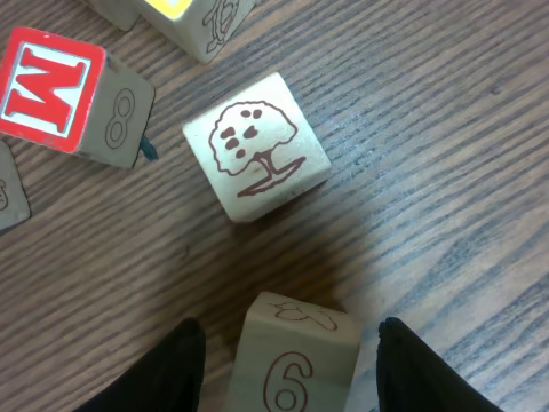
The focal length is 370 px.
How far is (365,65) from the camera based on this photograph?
12.3 cm

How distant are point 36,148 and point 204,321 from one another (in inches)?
3.41

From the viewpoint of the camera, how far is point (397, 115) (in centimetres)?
12.1

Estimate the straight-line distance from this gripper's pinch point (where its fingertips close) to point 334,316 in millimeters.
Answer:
22

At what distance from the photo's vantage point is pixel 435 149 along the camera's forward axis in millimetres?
120

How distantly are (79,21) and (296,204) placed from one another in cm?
10.3

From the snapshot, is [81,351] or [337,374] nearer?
[337,374]

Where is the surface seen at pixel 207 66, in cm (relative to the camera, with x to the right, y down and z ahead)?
(-2.3, -4.8, 12.9)

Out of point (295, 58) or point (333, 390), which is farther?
point (295, 58)

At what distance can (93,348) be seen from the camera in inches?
5.14

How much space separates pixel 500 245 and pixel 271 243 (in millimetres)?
74

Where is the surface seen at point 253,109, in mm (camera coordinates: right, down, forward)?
(-5, -25, 96)

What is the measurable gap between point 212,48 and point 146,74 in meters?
0.026

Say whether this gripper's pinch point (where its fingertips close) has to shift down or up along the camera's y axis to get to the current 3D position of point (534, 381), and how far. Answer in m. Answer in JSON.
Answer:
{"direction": "down", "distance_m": 0.022}

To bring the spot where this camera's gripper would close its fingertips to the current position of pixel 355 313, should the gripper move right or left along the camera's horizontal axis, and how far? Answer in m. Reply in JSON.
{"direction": "right", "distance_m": 0.025}

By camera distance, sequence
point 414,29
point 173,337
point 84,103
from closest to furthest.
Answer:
point 173,337
point 84,103
point 414,29

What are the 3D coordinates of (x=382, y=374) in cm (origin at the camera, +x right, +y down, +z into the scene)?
(2.6, 4.0, 8.8)

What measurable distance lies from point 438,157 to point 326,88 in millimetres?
43

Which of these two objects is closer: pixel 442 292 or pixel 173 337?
pixel 173 337

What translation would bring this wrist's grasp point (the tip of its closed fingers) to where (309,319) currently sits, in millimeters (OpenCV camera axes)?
(8, -3, 4)

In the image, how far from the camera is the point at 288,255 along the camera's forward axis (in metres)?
0.124

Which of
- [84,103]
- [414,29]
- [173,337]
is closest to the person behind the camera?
[173,337]

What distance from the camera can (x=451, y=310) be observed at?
11.7 centimetres

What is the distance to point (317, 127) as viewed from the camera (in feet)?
0.408

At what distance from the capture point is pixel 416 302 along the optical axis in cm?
11.9

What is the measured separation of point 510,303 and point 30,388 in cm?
16.6

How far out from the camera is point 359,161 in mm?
122
